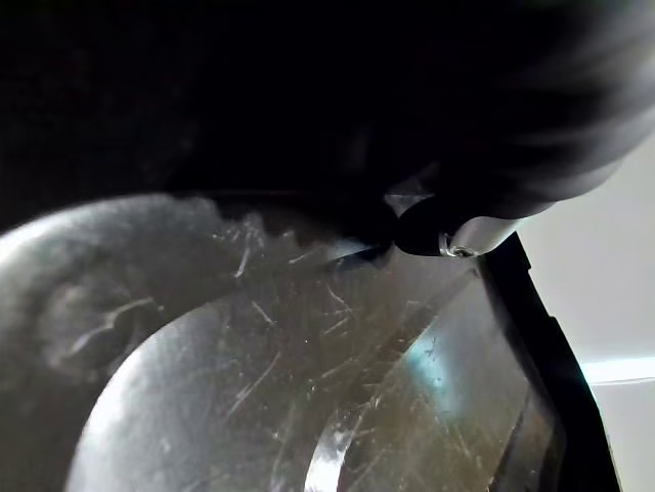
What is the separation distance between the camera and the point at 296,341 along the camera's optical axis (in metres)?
0.09

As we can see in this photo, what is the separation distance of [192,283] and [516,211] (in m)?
0.09

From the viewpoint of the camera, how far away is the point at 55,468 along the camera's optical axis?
0.07 meters

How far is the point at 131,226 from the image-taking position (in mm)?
79

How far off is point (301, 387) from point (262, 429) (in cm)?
1.5

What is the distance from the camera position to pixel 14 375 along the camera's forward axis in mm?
74

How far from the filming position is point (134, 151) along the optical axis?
0.08 metres

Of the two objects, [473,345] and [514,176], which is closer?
[514,176]

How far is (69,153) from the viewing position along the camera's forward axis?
7.4 centimetres

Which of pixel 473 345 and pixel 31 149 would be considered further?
pixel 473 345

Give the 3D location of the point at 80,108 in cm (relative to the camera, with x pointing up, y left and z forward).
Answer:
(3.2, 5.5, 6.7)

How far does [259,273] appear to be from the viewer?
0.09 meters

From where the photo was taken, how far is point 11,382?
2.90 inches

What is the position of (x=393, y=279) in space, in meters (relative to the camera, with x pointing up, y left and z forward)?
(-0.009, -0.023, 0.118)

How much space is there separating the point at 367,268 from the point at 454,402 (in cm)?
7.5

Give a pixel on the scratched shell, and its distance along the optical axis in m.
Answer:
(267,380), 0.087 m

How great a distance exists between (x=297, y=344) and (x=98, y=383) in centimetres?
4.7
